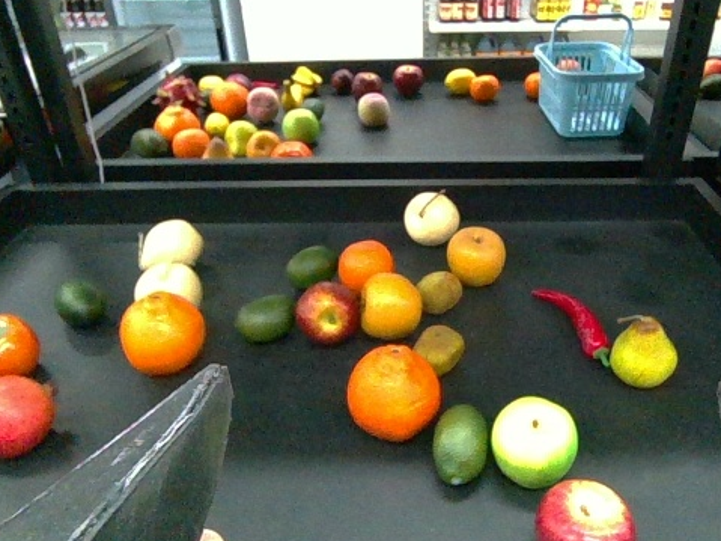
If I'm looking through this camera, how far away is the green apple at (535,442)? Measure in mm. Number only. 560
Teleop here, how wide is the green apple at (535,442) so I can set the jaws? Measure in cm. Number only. 8
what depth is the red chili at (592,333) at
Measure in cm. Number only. 75
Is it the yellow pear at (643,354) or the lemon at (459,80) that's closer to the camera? yellow pear
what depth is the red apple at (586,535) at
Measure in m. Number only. 0.47
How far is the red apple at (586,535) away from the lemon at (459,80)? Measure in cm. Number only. 153
